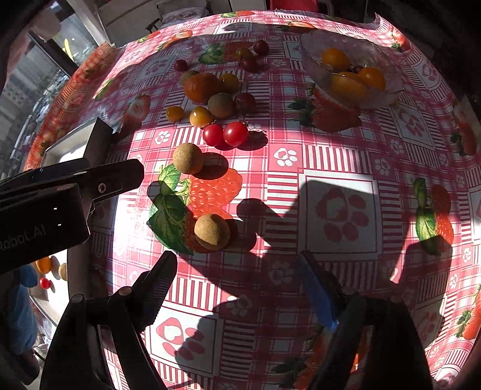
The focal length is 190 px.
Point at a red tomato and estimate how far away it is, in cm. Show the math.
Location: (236, 132)
Edge pixels: (224, 129), (246, 138)
Size in pixels = √((246 − 224)² + (138 − 129)²) = 24 px
Actual size ≈ 2.0 cm
Depth = focal length × actual size / size in pixels = 190 × 2.0 / 24 = 15.8 cm
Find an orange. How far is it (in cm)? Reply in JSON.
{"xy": [199, 87], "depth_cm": 16.0}
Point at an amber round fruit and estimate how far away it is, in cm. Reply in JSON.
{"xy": [199, 118], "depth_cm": 16.0}
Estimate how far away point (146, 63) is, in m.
0.253
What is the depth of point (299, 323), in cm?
11.5
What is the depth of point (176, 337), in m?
0.128
